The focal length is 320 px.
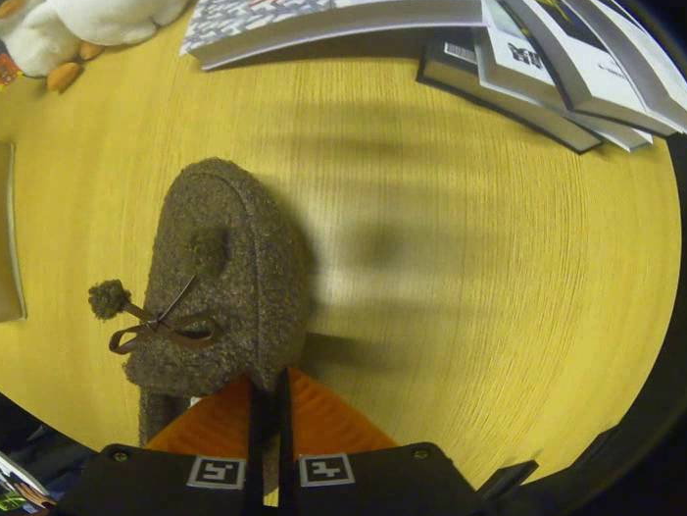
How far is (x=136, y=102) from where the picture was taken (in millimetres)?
229

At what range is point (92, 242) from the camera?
0.771 ft

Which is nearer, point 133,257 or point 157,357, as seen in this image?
point 157,357

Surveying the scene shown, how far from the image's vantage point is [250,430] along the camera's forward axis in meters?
0.089

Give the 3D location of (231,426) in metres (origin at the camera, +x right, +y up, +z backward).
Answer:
(-0.034, -0.066, -0.089)

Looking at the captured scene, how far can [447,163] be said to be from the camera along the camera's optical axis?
0.752ft

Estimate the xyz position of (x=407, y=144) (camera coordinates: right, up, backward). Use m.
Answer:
(0.052, 0.097, -0.229)

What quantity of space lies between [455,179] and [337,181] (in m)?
0.091

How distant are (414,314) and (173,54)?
354 millimetres

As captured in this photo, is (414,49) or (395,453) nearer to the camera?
(395,453)

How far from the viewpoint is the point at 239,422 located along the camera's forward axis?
93 mm

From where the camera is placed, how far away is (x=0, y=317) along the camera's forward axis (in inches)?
7.45

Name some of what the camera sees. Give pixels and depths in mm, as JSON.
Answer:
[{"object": "yellow table", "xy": [467, 293], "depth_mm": 232}, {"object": "fuzzy brown shoe", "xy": [227, 274], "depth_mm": 140}]

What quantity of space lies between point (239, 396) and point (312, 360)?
0.420ft

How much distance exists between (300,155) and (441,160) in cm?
10.8

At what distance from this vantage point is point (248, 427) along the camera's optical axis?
9.1 centimetres

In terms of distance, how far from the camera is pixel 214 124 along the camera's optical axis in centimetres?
23.0

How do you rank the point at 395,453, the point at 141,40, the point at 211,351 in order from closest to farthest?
the point at 395,453, the point at 211,351, the point at 141,40
